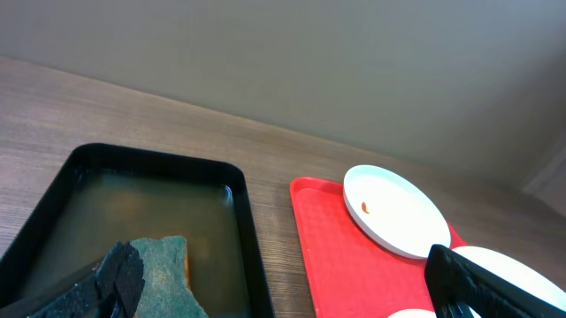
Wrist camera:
How far away does the red tray @ (340, 256) sit from the point where this was shot, in centimetres? Number only. Answer: 35.7
What's the depth to the point at (287, 71), in centimetres? Number only. Answer: 58.0
Quick one: depth of the point at (451, 166), in centimetres? Number only. Answer: 79.4
